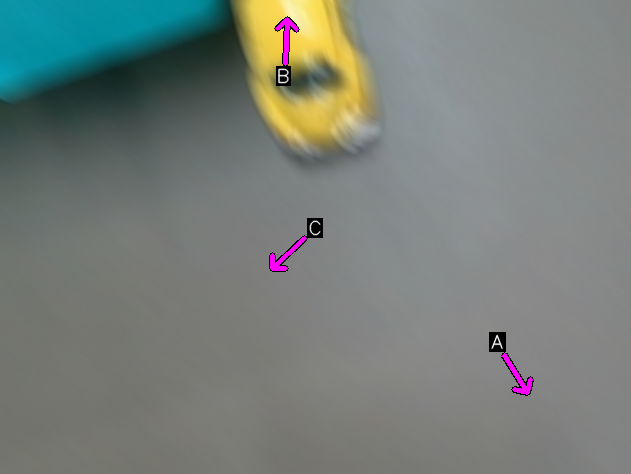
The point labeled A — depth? From the viewpoint of this photo, the point labeled A is 29.4 cm away.
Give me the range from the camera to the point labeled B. The range from the camera to the point labeled B is 29.4 cm.
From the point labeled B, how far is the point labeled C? Measured in 3D, the distance from the point labeled B to the point labeled C is 10.5 cm.
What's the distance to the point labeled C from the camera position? Looking through the camera, the point labeled C is about 31.7 cm away.
